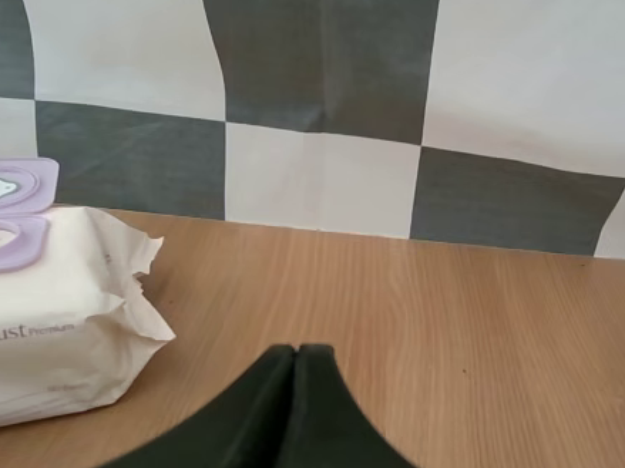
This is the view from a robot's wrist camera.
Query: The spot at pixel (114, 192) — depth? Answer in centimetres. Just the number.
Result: 47
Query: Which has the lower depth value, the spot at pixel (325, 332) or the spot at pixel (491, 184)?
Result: spot at pixel (325, 332)
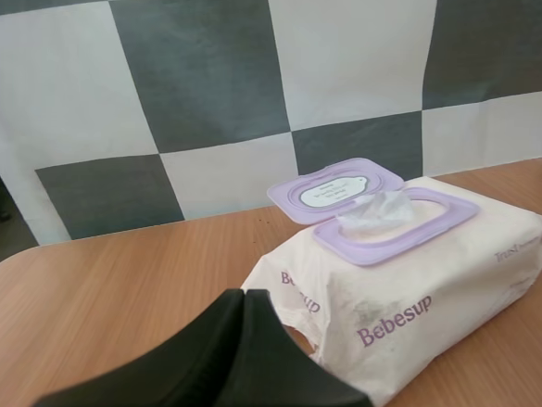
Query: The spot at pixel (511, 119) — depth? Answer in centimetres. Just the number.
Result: 41
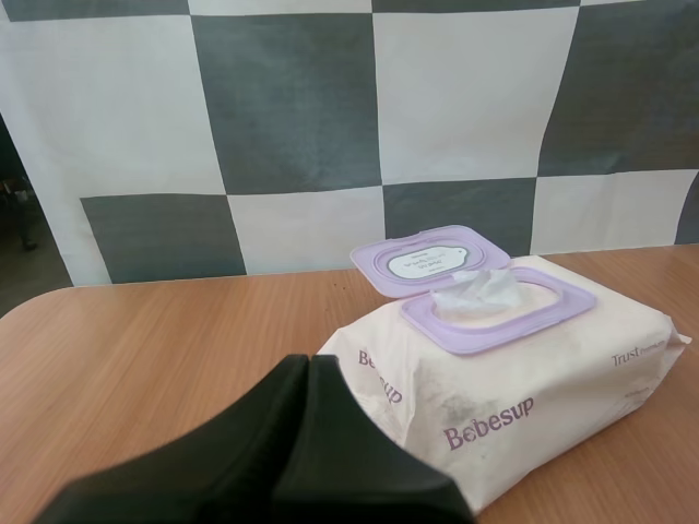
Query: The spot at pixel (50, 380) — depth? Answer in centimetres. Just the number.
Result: 34
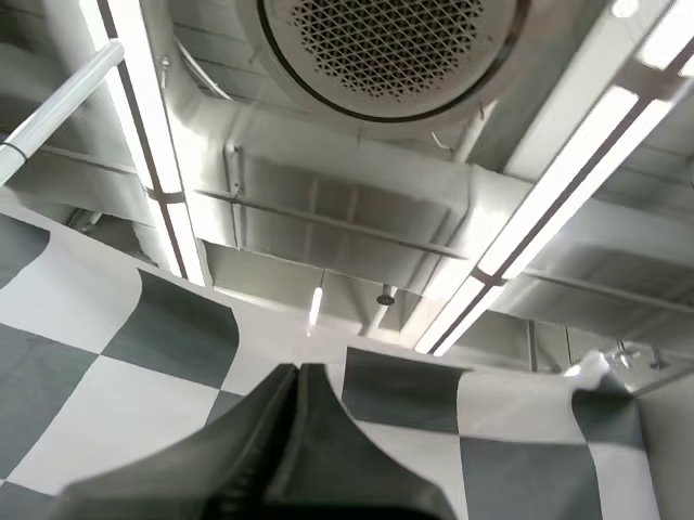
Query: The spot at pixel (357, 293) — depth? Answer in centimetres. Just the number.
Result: 318
